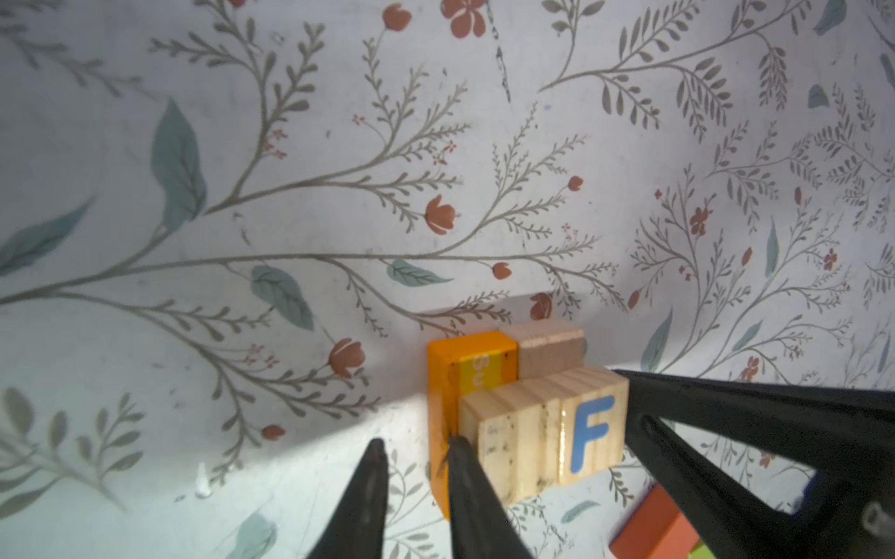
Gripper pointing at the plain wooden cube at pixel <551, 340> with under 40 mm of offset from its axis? No.
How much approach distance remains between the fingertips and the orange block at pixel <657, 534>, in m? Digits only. 0.025
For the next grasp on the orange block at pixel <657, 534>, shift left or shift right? right
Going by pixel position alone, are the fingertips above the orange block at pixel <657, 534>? Yes.
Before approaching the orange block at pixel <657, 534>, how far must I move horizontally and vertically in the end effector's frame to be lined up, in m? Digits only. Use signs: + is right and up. [0.121, -0.093]
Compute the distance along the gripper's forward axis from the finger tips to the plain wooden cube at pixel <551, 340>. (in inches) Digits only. 1.2
